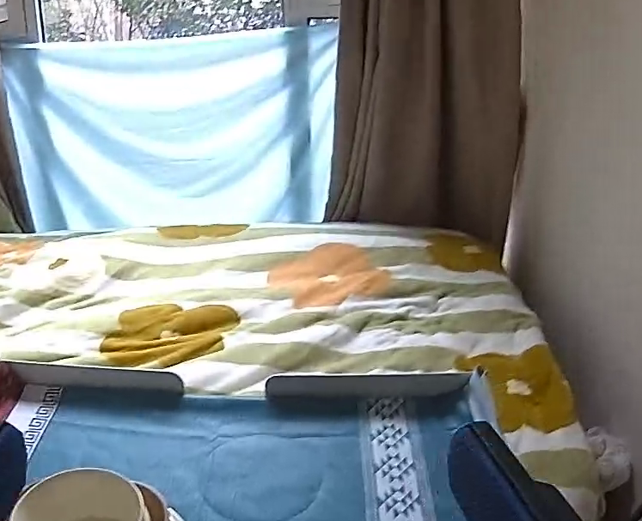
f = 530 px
Pixel (428, 317) sits 3.7 ft from the camera.
Relative to pixel (424, 264), pixel (267, 213) is further back by 1.6 ft.
The distance from the camera to pixel (620, 457) is 2.7 ft.
The z-distance from the camera to pixel (454, 269) is 4.2 ft.
